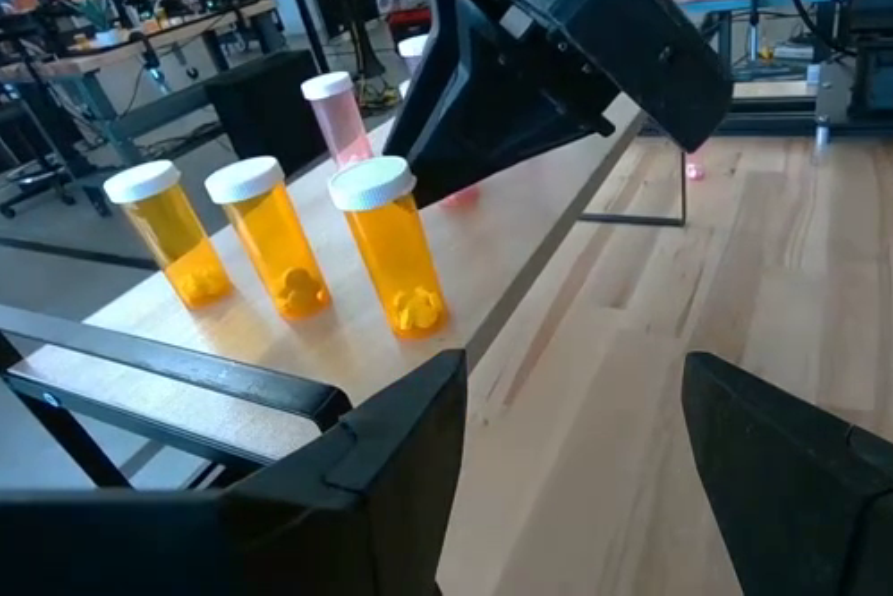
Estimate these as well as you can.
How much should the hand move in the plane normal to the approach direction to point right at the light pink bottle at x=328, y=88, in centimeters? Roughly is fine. Left 12 cm, then up 5 cm
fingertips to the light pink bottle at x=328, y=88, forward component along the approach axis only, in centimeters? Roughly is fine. About 23 cm
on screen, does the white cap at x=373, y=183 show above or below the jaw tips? Above
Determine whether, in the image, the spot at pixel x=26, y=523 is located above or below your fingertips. Below
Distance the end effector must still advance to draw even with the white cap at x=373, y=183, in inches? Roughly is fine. About 3 in
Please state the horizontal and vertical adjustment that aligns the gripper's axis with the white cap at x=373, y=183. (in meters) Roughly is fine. Left 0.06 m, then up 0.02 m
